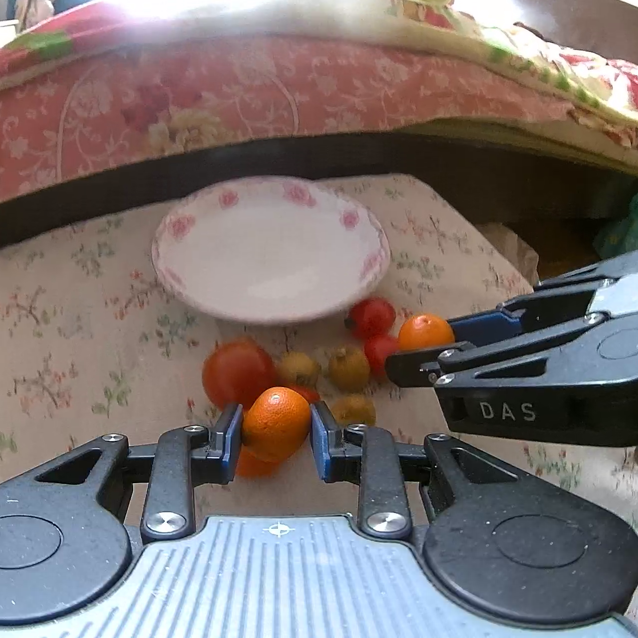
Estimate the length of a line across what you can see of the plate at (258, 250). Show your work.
Real size: about 17.9 cm
Edges: (151, 250), (389, 250)
Apparent size = 389 - 151 = 238 px
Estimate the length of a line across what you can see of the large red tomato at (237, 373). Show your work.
Real size: about 4.1 cm
Edges: (209, 398), (264, 350)
Apparent size = sqrt((264 - 209)^2 + (398 - 350)^2) = 73 px
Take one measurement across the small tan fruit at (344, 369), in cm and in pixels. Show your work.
Real size: about 2.6 cm
Edges: (328, 369), (370, 369)
Apparent size = 370 - 328 = 42 px
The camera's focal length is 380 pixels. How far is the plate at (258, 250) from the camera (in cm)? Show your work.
Depth = focal length * real size / apparent size = 380 * 17.9 / 238 = 28.6 cm
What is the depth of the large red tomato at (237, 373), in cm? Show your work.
Depth = focal length * real size / apparent size = 380 * 4.1 / 73 = 21.3 cm
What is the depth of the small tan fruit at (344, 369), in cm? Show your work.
Depth = focal length * real size / apparent size = 380 * 2.6 / 42 = 23.5 cm
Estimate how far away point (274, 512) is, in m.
0.180
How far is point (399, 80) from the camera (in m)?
0.351
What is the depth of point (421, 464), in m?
0.092
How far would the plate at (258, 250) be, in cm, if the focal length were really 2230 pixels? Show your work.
Depth = focal length * real size / apparent size = 2230 * 17.9 / 238 = 167.7 cm
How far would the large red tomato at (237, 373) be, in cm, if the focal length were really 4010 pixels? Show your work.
Depth = focal length * real size / apparent size = 4010 * 4.1 / 73 = 225.2 cm
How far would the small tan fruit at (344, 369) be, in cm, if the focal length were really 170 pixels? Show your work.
Depth = focal length * real size / apparent size = 170 * 2.6 / 42 = 10.5 cm
